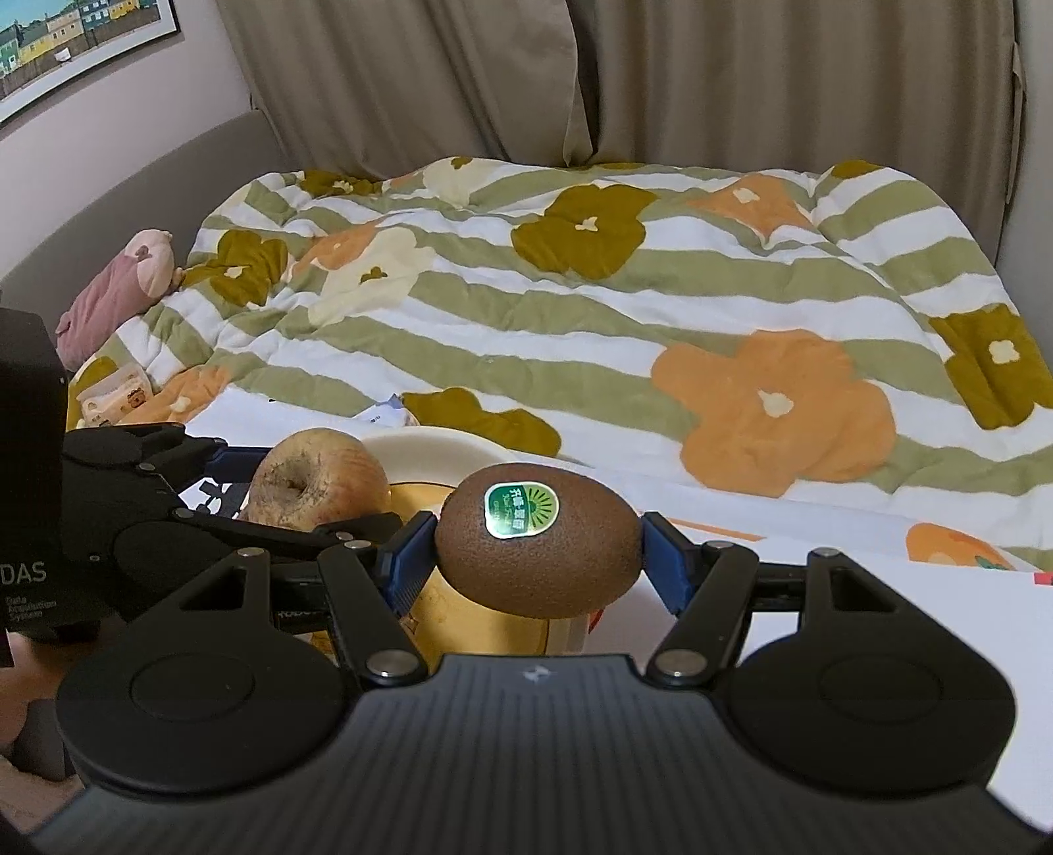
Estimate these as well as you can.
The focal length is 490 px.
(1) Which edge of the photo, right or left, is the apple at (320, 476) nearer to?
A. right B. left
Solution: B. left
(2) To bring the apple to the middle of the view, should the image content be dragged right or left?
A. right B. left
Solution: A. right
